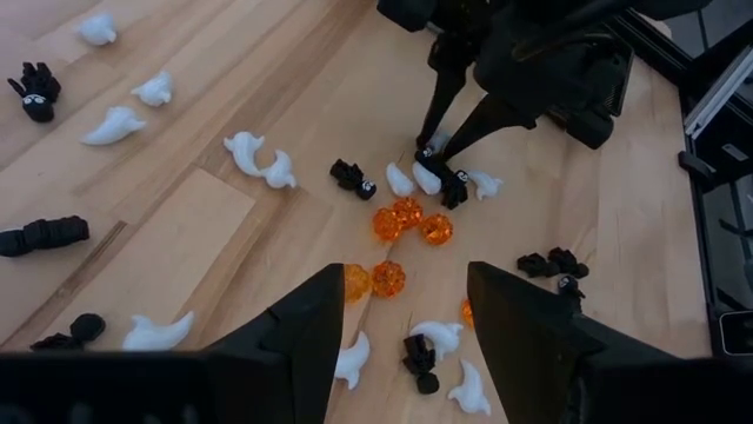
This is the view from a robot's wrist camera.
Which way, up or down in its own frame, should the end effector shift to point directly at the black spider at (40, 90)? up
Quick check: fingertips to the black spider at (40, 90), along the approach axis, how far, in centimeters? approximately 12.3 centimeters
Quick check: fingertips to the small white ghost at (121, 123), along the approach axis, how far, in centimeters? approximately 12.8 centimeters
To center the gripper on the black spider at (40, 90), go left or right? left
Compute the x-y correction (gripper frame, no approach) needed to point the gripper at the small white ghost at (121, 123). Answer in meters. left: 0.161 meters, up: 0.031 meters
